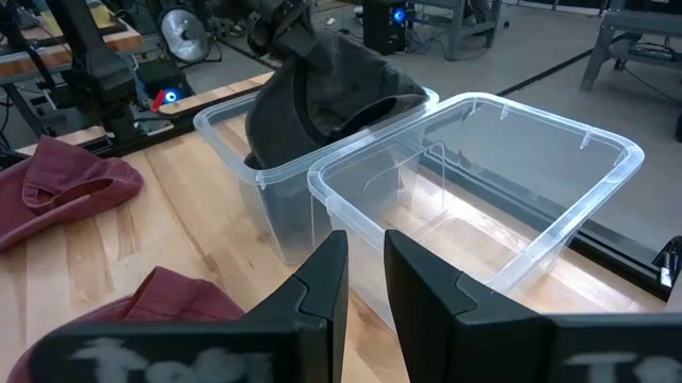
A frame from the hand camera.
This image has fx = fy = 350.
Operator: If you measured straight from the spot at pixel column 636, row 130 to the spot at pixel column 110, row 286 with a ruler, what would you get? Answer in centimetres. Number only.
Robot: 278.5
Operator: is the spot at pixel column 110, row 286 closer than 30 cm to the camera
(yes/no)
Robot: no
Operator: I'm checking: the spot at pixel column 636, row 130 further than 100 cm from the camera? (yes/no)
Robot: yes
